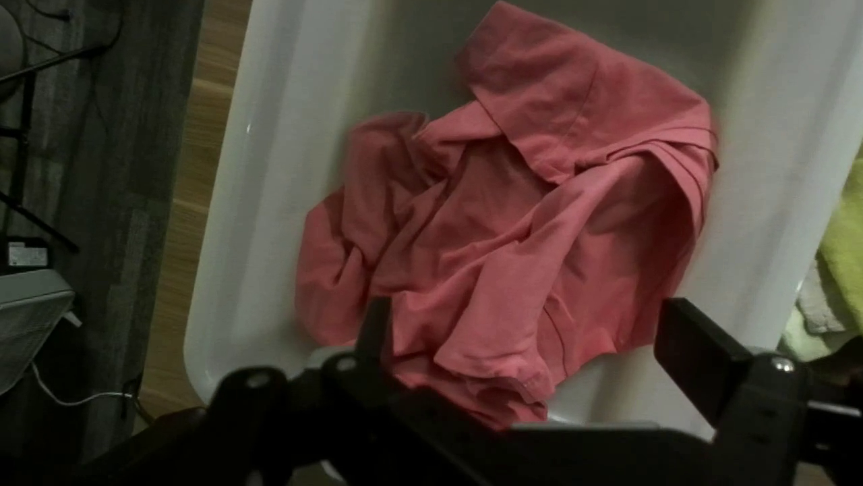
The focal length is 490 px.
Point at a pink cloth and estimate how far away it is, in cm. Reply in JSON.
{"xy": [514, 214], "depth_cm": 30.4}
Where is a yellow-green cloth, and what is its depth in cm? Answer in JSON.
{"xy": [840, 248], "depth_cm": 25.9}
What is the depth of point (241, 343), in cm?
29.0
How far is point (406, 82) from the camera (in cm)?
31.8
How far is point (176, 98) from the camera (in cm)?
149.2
